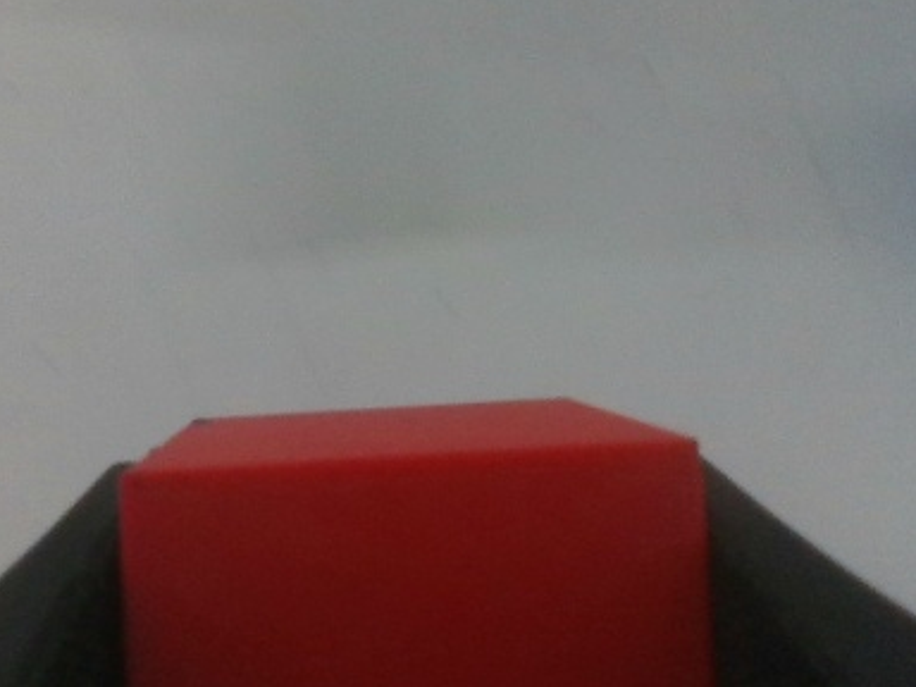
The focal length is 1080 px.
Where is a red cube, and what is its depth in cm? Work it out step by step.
Location: (432, 547)
Edges: (122, 546), (707, 546)
Apparent span = 707 − 122 = 585 px
Real span ≈ 5.2 cm
Distance = focal length × real span ÷ apparent span = 1080 × 5.2 ÷ 585 = 9.6 cm
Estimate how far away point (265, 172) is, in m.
0.23
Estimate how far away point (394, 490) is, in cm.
9.7
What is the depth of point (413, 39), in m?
0.24
